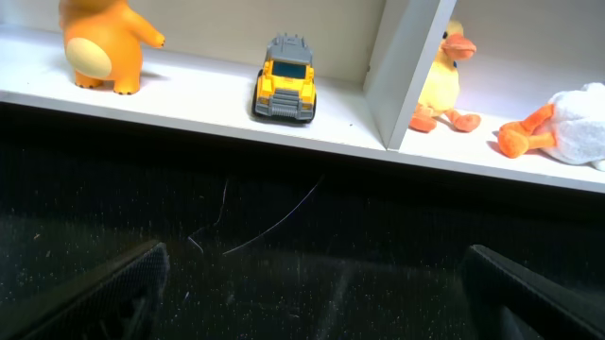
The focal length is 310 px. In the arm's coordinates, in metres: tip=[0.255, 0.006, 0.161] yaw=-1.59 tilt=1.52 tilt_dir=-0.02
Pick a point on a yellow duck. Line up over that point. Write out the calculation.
Yellow duck: at (440, 93)
Going straight down, the gripper lands: below the picture
Error right in the picture ≈ 0.163 m
Error up in the picture ≈ 0.306 m
Picture right, in the arm's axes = (cos(yaw), sin(yaw)) = (cos(-1.59), sin(-1.59)) = (-0.019, -1.000)
Picture up, in the arm's axes = (-sin(yaw), cos(yaw)) = (1.000, -0.019)
Move = error right * picture right + error up * picture up = 0.163 * (-0.019, -1.000) + 0.306 * (1.000, -0.019) = (0.303, -0.169) m
Target = tip + move = (0.255, 0.006) + (0.303, -0.169) = (0.558, -0.163) m
Length of the move = sqrt(0.303^2 + (-0.169)^2) = 0.347 m
Already lined up (within 0.02 m)? 0.347 >= 0.02, so no
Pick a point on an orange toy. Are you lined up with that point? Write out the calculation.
Orange toy: at (106, 29)
Going straight down, the gripper lands: below the picture
Error right in the picture ≈ -0.191 m
Error up in the picture ≈ 0.233 m
Picture right, in the arm's axes = (cos(yaw), sin(yaw)) = (cos(-1.59), sin(-1.59)) = (-0.019, -1.000)
Picture up, in the arm's axes = (-sin(yaw), cos(yaw)) = (1.000, -0.019)
Move = error right * picture right + error up * picture up = -0.191 * (-0.019, -1.000) + 0.233 * (1.000, -0.019) = (0.237, 0.187) m
Target = tip + move = (0.255, 0.006) + (0.237, 0.187) = (0.492, 0.193) m
Length of the move = sqrt(0.237^2 + 0.187^2) = 0.302 m
Lined up (within 0.02 m)? 0.302 >= 0.02, so no
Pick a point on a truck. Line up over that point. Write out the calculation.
Truck: at (285, 100)
Going straight down, the gripper lands: below the picture
Error right in the picture ≈ -0.018 m
Error up in the picture ≈ 0.226 m
Picture right, in the arm's axes = (cos(yaw), sin(yaw)) = (cos(-1.59), sin(-1.59)) = (-0.019, -1.000)
Picture up, in the arm's axes = (-sin(yaw), cos(yaw)) = (1.000, -0.019)
Move = error right * picture right + error up * picture up = -0.018 * (-0.019, -1.000) + 0.226 * (1.000, -0.019) = (0.226, 0.014) m
Target = tip + move = (0.255, 0.006) + (0.226, 0.014) = (0.481, 0.020) m
Length of the move = sqrt(0.226^2 + 0.014^2) = 0.226 m
Already lined up (within 0.02 m)? 0.226 >= 0.02, so no
